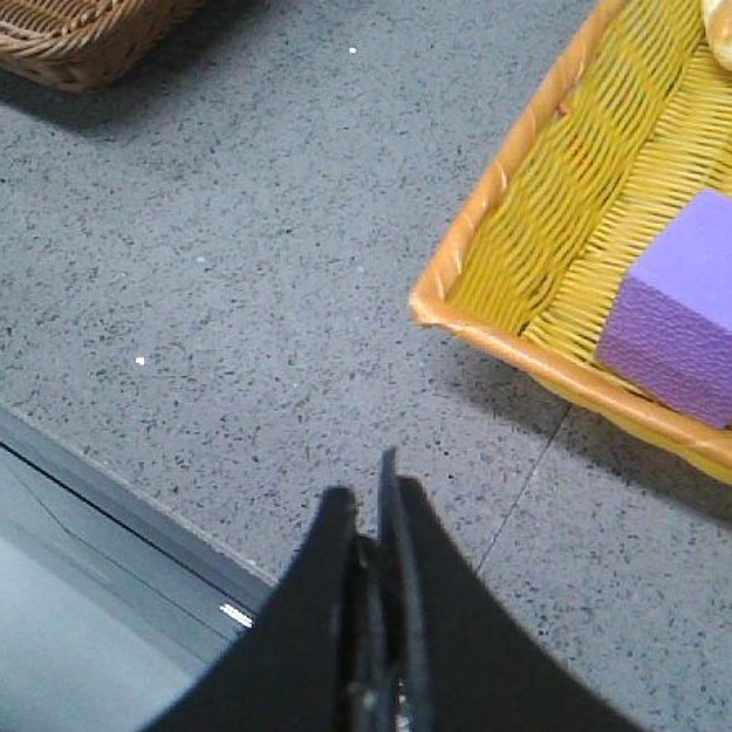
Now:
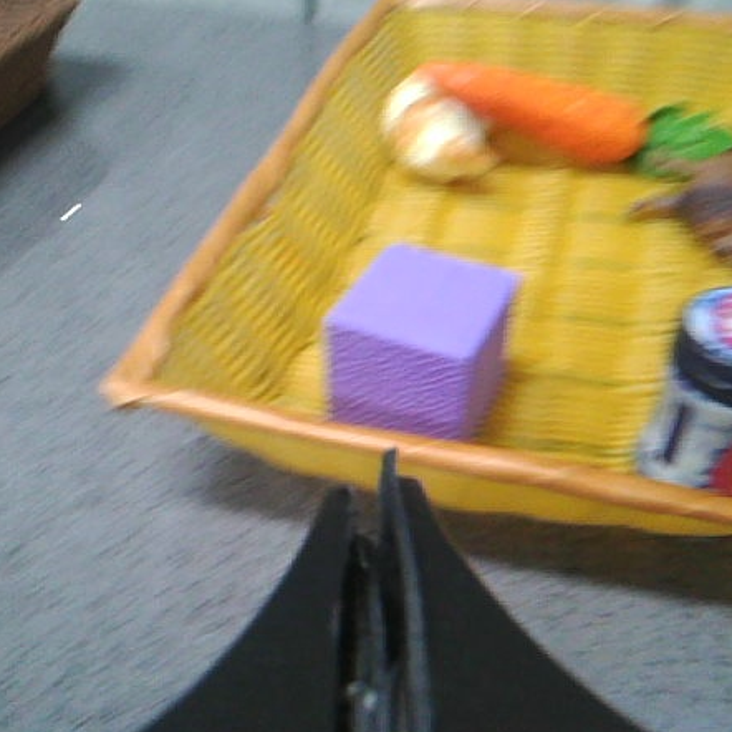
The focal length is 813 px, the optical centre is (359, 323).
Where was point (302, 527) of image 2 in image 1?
[554, 444]
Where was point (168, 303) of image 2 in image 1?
[473, 214]
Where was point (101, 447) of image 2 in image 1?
[376, 320]
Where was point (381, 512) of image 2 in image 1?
on the gripper
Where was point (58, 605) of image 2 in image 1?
[338, 462]
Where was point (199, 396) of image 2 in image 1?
[504, 330]
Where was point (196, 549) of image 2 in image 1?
[456, 440]
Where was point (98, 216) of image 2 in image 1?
[380, 58]
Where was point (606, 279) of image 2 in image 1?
out of view
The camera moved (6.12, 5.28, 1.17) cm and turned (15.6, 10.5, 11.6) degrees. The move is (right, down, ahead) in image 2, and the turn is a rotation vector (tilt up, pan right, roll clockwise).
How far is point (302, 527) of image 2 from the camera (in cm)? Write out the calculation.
In image 1: (554, 444)
Lens distortion: small
With the camera's turn undone = (554, 444) rotated by (-15.6, -10.5, -11.6) degrees = (454, 647)
Parallax in x = 454 − 302 = 152 px
Pixels from centre = 454 − 359 = 95 px
Depth = (focal length × move right − pixels from centre × move ahead) ÷ parallax = (813 × 6.12 − 95 × 1.17) ÷ 152 = (4975.56 − 111.15) ÷ 152 = 4864.41 ÷ 152 = 32.0 cm
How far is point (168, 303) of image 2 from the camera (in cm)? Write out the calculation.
In image 1: (473, 214)
Lens distortion: small
With the camera's turn undone = (473, 214) rotated by (-15.6, -10.5, -11.6) degrees = (322, 430)
Parallax in x = 322 − 168 = 154 px
Pixels from centre = 322 − 359 = -37 px
Depth = (focal length × move right − pixels from centre × move ahead) ÷ parallax = (813 × 6.12 − (-37) × 1.17) ÷ 154 = (4975.56 − (-43.29)) ÷ 154 = 5018.85 ÷ 154 = 32.6 cm
